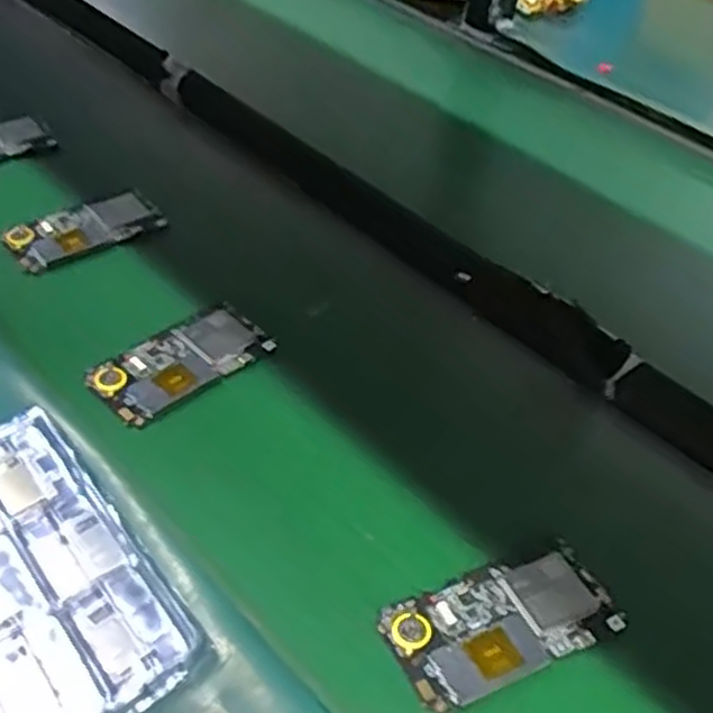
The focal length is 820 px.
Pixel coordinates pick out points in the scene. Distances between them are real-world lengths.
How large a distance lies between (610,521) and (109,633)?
0.386 meters

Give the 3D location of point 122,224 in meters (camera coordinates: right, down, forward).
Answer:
(-0.192, -0.106, 0.693)

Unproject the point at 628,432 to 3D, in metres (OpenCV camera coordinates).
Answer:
(0.201, 0.059, 0.613)

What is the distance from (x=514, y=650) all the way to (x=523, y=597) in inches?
1.29

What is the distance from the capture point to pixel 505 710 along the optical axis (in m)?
0.395

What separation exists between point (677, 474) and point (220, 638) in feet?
1.213

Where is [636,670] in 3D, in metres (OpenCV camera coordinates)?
(0.216, 0.243, 0.614)

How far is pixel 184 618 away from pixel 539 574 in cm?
19.8

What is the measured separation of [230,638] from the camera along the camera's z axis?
0.412 metres

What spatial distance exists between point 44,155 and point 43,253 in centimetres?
15.3

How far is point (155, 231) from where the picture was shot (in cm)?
69.6

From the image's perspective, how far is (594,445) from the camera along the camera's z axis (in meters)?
0.620

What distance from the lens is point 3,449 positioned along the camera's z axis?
49.3cm

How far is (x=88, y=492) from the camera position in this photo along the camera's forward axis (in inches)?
18.64

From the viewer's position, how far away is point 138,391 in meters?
0.549

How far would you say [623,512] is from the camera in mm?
617

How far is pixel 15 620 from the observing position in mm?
408
